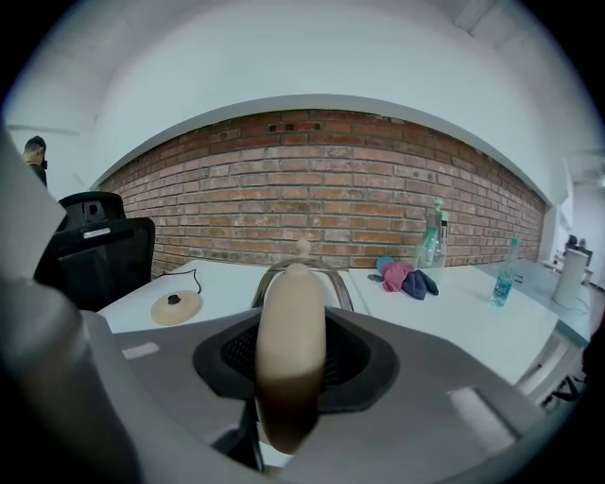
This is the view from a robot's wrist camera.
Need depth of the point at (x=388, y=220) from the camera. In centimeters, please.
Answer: approximately 54.3 cm
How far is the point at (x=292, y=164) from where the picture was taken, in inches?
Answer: approximately 21.7 in
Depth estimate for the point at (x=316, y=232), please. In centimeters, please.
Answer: approximately 58.7 cm
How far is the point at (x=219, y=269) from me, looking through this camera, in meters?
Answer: approximately 0.585 m
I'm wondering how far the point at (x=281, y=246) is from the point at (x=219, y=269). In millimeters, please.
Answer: approximately 301 mm
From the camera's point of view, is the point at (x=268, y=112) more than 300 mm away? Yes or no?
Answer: yes
